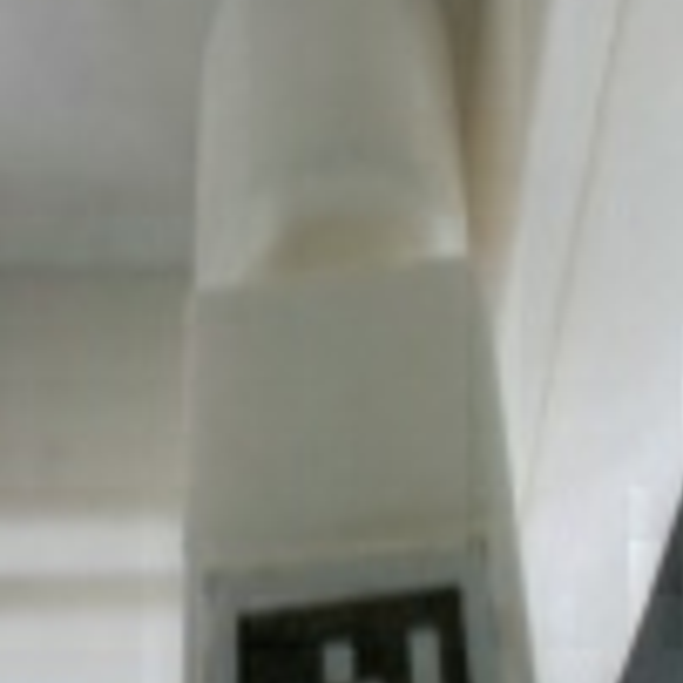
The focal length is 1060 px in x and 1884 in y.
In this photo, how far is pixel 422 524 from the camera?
0.102 metres

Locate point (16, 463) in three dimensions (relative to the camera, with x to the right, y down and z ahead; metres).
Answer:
(-0.043, 0.009, 0.142)

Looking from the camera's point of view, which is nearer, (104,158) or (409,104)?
(409,104)

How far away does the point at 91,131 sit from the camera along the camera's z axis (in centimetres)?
14.5

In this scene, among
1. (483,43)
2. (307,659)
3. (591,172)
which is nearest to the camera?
(307,659)

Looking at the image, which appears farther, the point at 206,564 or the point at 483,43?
the point at 483,43

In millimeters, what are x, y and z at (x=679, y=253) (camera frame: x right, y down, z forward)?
(38, -6, 123)

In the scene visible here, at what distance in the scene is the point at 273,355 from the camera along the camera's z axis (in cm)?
11.0

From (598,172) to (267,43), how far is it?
0.039m

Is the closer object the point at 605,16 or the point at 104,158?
the point at 605,16

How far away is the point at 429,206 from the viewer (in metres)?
0.121

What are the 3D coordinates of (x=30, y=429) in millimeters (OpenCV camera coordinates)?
(-42, 7, 144)

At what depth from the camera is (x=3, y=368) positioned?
14.7 centimetres

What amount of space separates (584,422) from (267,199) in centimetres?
4.5

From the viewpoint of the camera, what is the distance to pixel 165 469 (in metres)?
0.144

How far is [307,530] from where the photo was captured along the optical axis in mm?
102

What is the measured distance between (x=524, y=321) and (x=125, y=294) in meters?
0.060

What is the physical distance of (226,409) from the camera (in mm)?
107

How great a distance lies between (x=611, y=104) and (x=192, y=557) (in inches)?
2.00

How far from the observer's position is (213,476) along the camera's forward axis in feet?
0.343

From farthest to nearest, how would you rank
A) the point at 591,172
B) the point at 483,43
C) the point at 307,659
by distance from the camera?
the point at 483,43, the point at 591,172, the point at 307,659
